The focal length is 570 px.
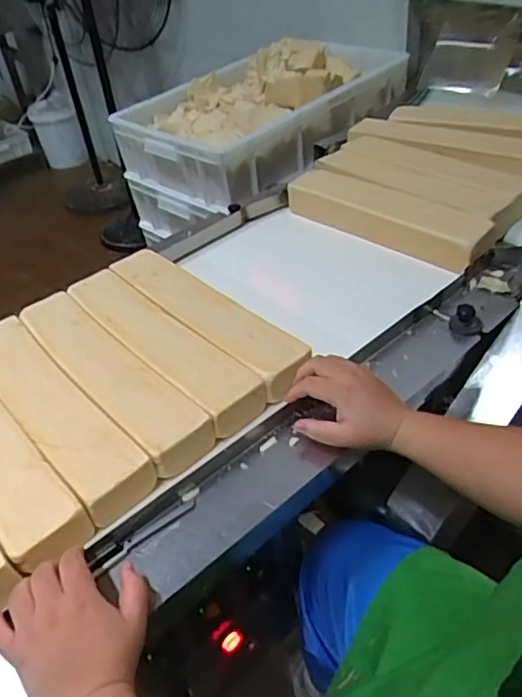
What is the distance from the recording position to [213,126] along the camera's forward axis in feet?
4.075

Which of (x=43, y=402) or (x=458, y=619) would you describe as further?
(x=43, y=402)

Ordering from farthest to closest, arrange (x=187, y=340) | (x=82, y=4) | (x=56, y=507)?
(x=82, y=4)
(x=187, y=340)
(x=56, y=507)

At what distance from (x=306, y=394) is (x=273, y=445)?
0.069 meters

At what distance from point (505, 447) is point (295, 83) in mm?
996

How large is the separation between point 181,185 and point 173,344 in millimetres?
661

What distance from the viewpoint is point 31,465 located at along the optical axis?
59.8 centimetres

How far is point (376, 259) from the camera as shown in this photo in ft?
3.013

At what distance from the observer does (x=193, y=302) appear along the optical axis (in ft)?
2.556

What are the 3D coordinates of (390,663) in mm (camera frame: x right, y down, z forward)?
(129, 315, 571)

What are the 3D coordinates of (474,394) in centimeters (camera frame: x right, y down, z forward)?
(28.7, 6.2, 76.7)

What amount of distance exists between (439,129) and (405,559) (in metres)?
0.835

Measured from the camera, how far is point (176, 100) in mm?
1366

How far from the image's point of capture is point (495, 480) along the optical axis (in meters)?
0.544

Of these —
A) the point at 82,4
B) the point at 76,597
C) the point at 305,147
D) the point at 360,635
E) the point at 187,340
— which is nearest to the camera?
the point at 76,597

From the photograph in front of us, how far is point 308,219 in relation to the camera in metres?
1.006

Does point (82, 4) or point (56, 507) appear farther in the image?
point (82, 4)

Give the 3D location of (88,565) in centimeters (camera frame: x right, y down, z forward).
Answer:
(-15.5, 19.3, 51.1)

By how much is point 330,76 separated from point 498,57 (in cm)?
42.6

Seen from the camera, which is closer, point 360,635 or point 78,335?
point 360,635

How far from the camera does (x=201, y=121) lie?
4.242 ft

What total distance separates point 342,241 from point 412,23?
2.833ft

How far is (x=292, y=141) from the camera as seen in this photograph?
1208 millimetres
